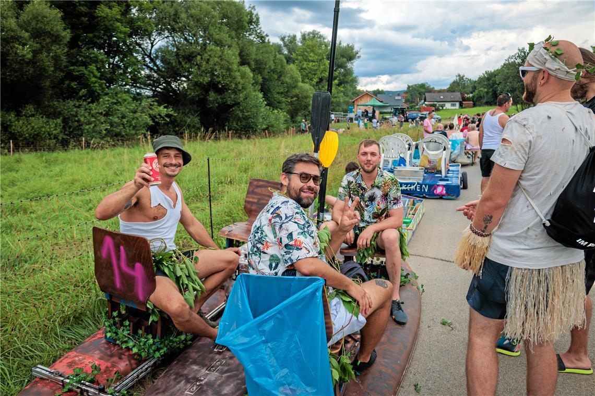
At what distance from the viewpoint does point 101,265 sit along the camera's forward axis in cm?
259

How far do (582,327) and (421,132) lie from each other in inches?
808

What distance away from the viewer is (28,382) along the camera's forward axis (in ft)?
8.41

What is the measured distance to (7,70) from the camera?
10578 mm

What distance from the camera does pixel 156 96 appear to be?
19.0m

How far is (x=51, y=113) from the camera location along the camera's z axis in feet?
41.6

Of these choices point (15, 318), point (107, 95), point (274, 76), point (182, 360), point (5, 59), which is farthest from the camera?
point (274, 76)

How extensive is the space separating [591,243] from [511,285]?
0.42m

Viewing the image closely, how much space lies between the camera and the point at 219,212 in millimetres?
5941

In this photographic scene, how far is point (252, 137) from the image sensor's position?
18312 mm

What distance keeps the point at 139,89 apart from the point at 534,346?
749 inches

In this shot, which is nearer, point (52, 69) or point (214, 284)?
point (214, 284)

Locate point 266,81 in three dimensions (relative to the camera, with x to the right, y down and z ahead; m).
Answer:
(-2.27, -8.54, 25.86)

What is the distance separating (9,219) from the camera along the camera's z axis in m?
5.56

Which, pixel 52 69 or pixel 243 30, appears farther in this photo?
pixel 243 30

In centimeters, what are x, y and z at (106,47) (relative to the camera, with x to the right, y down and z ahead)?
(-815, -644, 1510)

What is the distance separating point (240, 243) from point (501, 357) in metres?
2.94

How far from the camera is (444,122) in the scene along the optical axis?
90.0 feet

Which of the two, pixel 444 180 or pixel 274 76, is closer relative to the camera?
pixel 444 180

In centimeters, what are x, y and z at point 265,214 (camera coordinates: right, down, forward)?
(-19, 10, 210)

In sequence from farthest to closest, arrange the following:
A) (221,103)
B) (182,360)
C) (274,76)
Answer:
(274,76), (221,103), (182,360)

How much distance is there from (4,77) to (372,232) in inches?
504

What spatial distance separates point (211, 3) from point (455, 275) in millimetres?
20067
